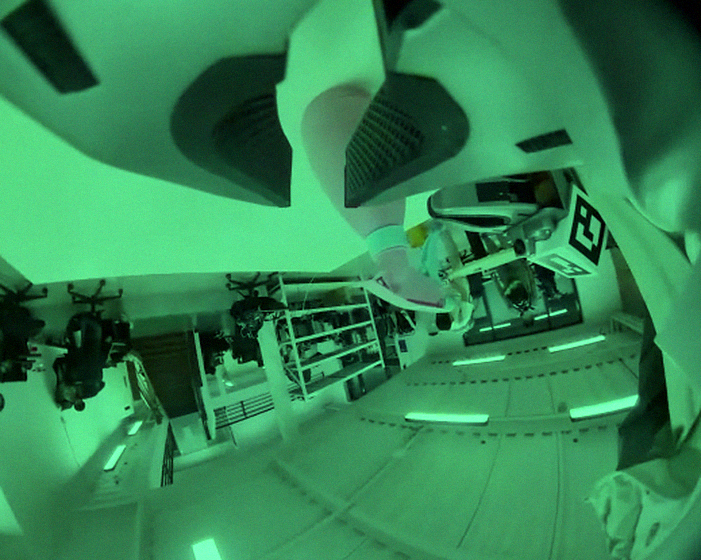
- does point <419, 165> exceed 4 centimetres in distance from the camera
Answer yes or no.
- Yes
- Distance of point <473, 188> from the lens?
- 18.2 centimetres
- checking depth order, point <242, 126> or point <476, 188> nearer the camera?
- Point <242, 126>
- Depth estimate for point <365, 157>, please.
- 9.5 centimetres
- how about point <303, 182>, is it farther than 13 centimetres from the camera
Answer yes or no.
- Yes
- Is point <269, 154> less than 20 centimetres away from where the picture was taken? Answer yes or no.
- Yes
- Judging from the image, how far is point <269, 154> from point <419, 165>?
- 6.4 centimetres
